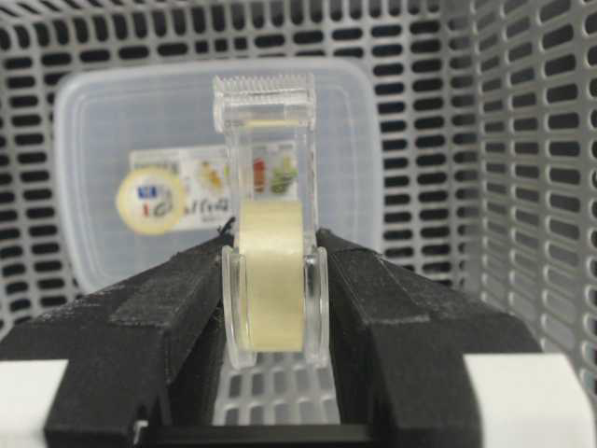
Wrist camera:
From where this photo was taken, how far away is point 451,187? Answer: 46.6 centimeters.
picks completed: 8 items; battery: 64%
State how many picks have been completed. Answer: 8 items have been picked so far.
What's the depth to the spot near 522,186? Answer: 39.6 centimeters.
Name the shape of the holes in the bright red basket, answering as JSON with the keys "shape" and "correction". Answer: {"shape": "elongated, rounded slots", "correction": "the basket is grey, not bright red"}
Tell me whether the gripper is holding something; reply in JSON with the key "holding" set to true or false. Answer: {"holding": true}
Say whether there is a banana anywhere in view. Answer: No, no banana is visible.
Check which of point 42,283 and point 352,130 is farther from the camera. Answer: Point 42,283.
